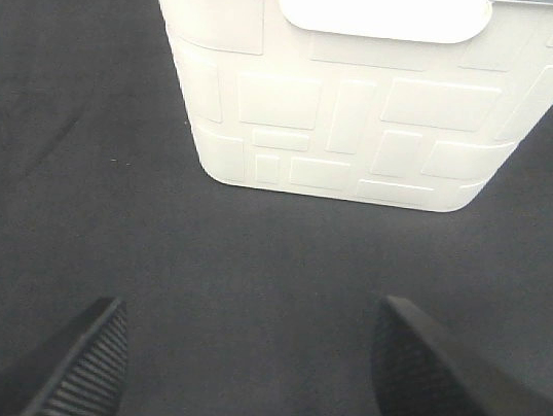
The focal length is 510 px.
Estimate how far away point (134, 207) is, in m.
0.384
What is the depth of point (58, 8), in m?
0.514
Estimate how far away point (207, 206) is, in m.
0.384
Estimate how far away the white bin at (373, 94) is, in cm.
27.9
